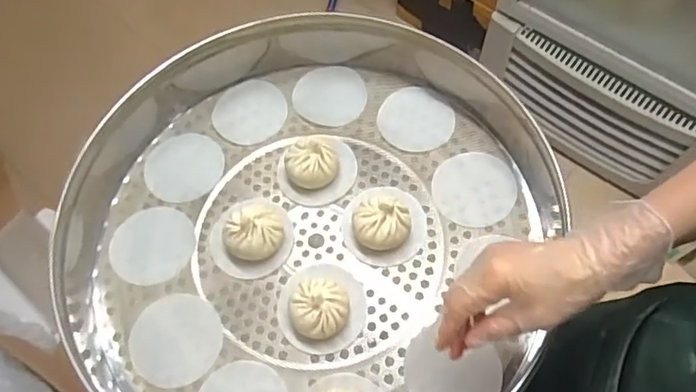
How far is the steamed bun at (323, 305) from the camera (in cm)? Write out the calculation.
Endpoints: (319, 277), (319, 340)
Real size: about 6.5 cm
Size in the image = 340 - 277 = 63 px
Focal length: about 540 px
Distance from the camera = focal length * real size / size in the image = 540 * 6.5 / 63 = 55.7 cm
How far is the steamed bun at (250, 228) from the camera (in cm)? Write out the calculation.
Endpoints: (222, 231), (284, 231)
Real size: about 6.9 cm
Size in the image = 284 - 222 = 62 px
Distance from the camera = focal length * real size / size in the image = 540 * 6.9 / 62 = 60.1 cm
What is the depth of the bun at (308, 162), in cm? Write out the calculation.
Endpoints: (284, 162), (339, 162)
Real size: about 6.5 cm
Size in the image = 339 - 284 = 55 px
Distance from the camera = focal length * real size / size in the image = 540 * 6.5 / 55 = 63.8 cm
